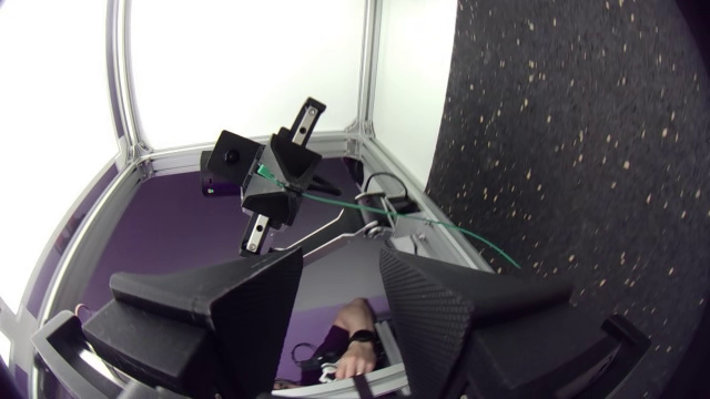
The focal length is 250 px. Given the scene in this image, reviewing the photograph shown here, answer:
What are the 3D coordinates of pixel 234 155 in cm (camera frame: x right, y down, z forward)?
(-10.7, -3.1, 22.8)

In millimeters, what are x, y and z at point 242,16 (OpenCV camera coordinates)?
(-277, -464, 527)

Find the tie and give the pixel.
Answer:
(445, 226)

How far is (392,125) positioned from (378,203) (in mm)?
269

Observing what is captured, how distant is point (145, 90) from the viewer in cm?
53.6

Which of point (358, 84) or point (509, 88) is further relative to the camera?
point (358, 84)

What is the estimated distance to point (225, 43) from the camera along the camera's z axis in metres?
0.557

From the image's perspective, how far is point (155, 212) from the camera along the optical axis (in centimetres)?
197.0

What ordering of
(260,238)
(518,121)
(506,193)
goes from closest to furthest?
(260,238) < (518,121) < (506,193)

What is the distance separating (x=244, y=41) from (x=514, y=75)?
0.643 m

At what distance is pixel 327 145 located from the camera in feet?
2.517

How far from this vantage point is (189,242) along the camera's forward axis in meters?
1.739

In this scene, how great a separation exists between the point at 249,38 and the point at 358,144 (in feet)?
1.509

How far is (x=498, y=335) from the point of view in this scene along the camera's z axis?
41mm

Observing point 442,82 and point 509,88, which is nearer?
point 509,88

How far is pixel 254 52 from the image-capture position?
59.6 centimetres

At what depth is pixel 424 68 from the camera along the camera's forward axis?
0.454 metres

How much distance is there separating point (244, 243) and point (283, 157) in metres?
0.093
